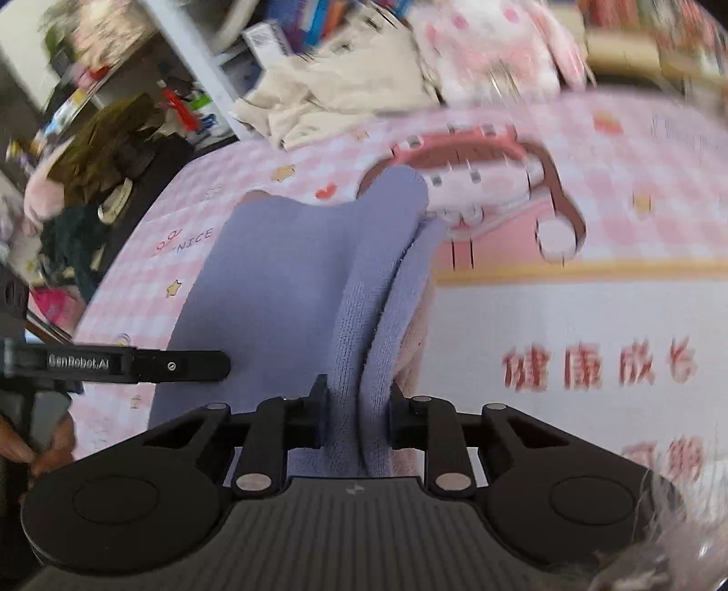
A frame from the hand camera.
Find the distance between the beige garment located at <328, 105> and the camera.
around 41.6 cm
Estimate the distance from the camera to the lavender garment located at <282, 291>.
around 18.0 cm
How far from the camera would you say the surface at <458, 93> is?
around 33.9 cm
